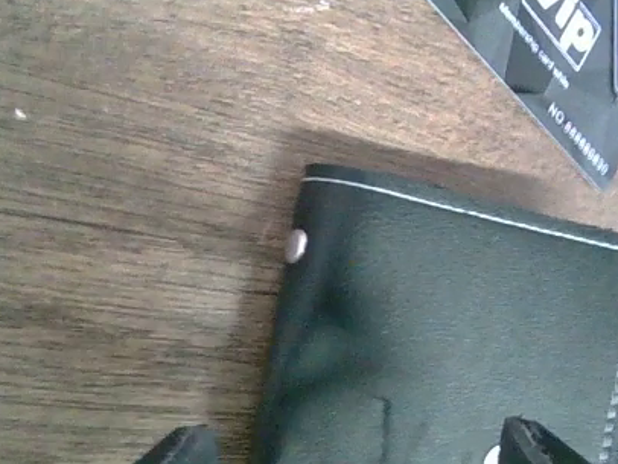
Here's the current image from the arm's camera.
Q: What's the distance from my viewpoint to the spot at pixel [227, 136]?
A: 4.5in.
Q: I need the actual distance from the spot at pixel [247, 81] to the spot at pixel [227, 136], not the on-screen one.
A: 0.4in.
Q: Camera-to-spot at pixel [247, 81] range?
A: 4.6in.
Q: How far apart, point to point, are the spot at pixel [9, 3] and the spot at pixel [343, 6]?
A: 2.4in.
